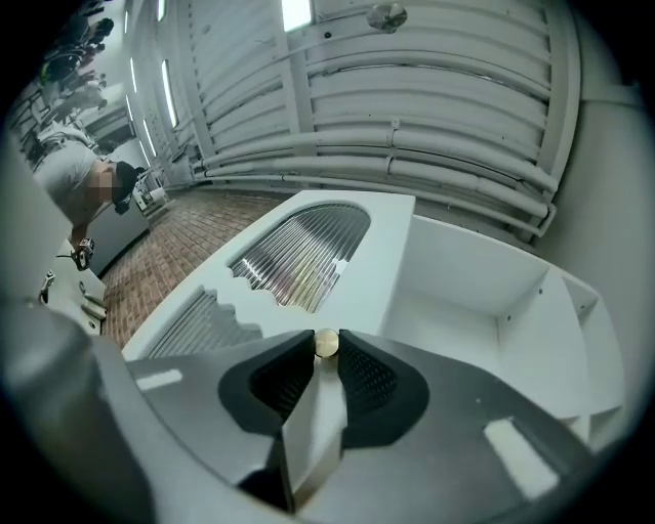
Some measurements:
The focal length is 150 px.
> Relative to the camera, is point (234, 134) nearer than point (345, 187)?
No
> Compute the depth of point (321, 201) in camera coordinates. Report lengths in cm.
It's about 33.9 cm away.
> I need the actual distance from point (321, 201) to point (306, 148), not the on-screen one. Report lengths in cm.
Looks like 99.4 cm.
